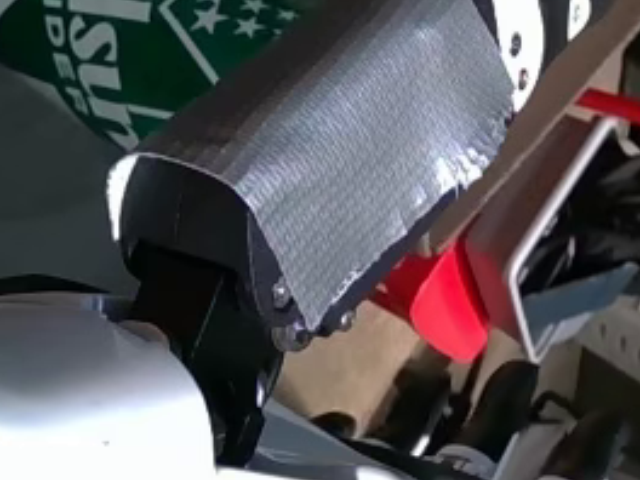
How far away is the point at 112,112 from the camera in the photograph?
215mm

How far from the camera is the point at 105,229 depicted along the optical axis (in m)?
0.35

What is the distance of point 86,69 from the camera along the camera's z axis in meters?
0.21

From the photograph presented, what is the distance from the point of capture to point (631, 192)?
138.4 centimetres

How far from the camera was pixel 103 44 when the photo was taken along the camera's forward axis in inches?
8.23

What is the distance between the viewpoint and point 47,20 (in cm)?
21.5
